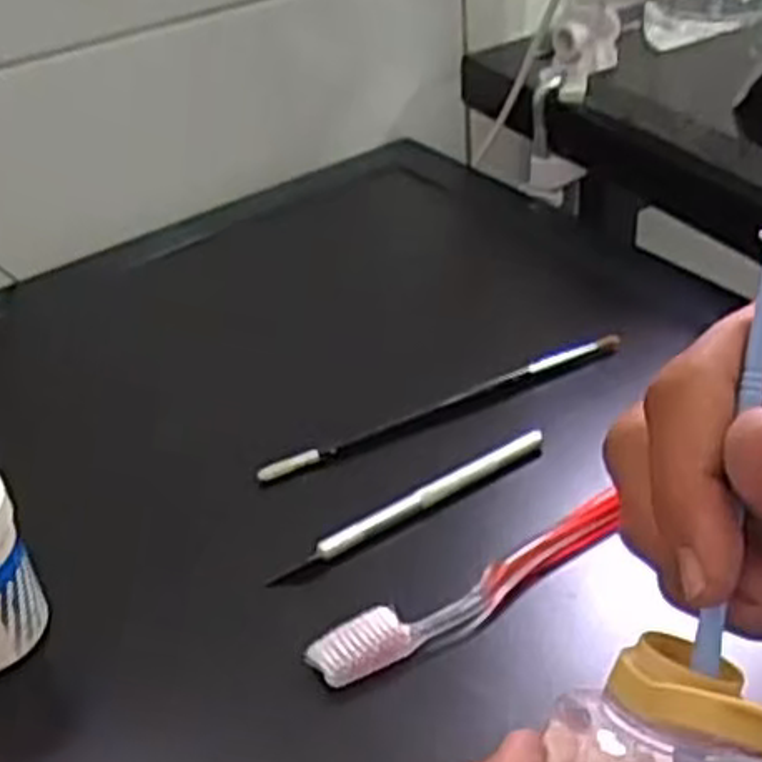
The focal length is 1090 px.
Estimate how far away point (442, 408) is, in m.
0.517
